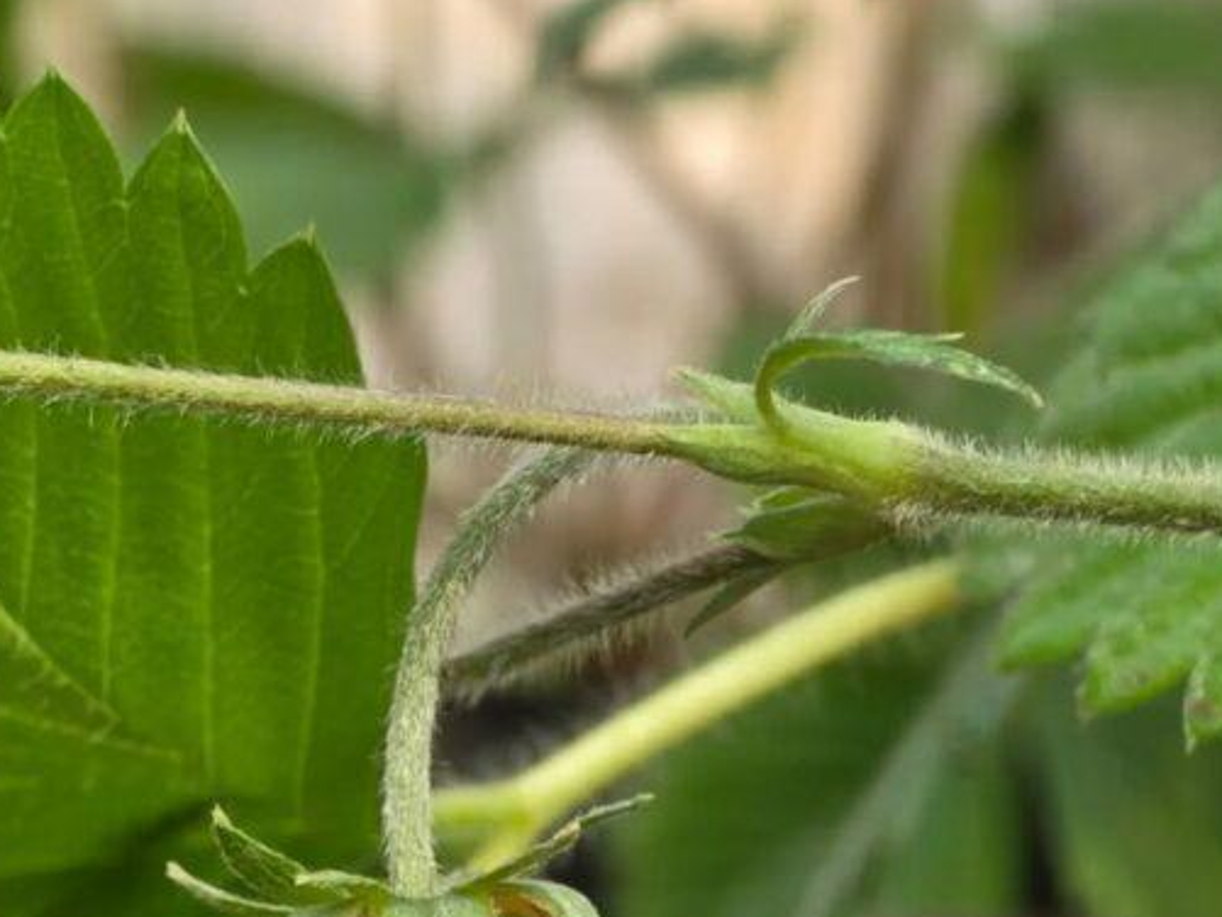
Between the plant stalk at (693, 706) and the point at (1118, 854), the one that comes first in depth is the plant stalk at (693, 706).
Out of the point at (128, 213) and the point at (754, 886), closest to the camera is the point at (128, 213).
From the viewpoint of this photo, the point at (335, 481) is 13.7 cm away.
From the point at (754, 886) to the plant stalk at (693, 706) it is 7.6 cm.
